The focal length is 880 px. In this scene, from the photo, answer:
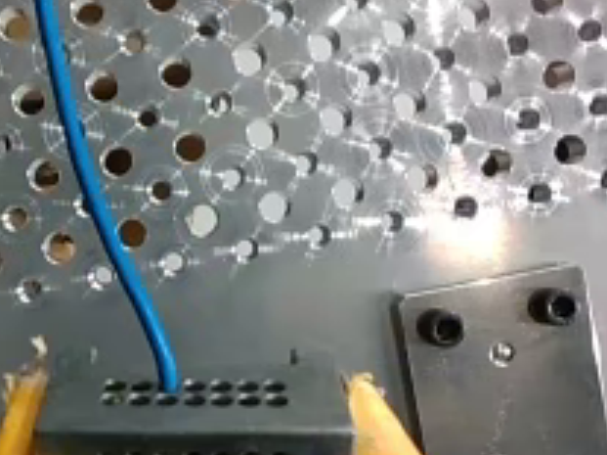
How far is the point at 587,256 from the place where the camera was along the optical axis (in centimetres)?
25.5

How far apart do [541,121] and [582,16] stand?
29 millimetres

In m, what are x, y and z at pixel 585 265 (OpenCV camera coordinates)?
(0.076, 0.011, 0.255)

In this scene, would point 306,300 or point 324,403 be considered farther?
point 306,300

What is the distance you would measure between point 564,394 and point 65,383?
16.5 cm

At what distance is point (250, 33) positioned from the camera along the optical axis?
0.24 m

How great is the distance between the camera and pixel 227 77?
0.784 ft

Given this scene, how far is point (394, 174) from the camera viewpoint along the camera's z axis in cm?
24.6

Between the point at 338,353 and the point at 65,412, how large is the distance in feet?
0.45

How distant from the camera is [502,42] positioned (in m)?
0.25

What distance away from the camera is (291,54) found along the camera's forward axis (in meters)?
0.24

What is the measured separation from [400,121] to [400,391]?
0.07 m

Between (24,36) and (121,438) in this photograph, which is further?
(24,36)

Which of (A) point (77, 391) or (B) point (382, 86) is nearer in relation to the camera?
(A) point (77, 391)

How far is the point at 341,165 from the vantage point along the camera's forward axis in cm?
24.4

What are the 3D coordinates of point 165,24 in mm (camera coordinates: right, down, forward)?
(-37, -54, 236)

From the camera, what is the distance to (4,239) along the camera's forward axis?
0.756 feet
